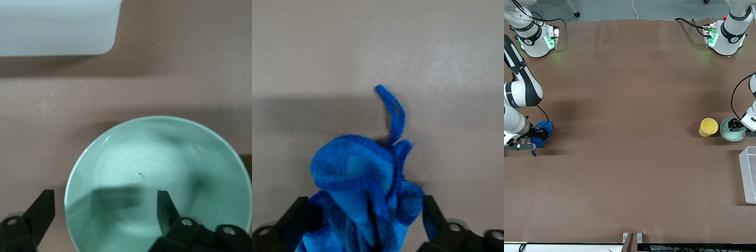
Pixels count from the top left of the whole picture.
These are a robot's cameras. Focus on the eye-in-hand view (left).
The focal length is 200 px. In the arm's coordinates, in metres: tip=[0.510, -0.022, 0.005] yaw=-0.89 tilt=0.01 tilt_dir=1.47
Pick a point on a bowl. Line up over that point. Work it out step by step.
Bowl: pixel (158, 168)
Where the gripper would land: (106, 200)
Offset right in the picture ≈ 0.045 m
Offset up in the picture ≈ 0.028 m
Picture right, in the arm's axes = (cos(yaw), sin(yaw)) = (cos(-0.89), sin(-0.89)) = (0.629, -0.777)
Picture up, in the arm's axes = (-sin(yaw), cos(yaw)) = (0.777, 0.629)
Move = offset right × picture right + offset up × picture up = 0.045 × (0.629, -0.777) + 0.028 × (0.777, 0.629) = (0.050, -0.017) m
New position = tip + move = (0.510, -0.022) + (0.050, -0.017) = (0.560, -0.039) m
Distance to move = √(0.050² + (-0.017)²) = 0.053 m
Lined up before moving (within 0.02 m)? 0.053 ≥ 0.02, so no
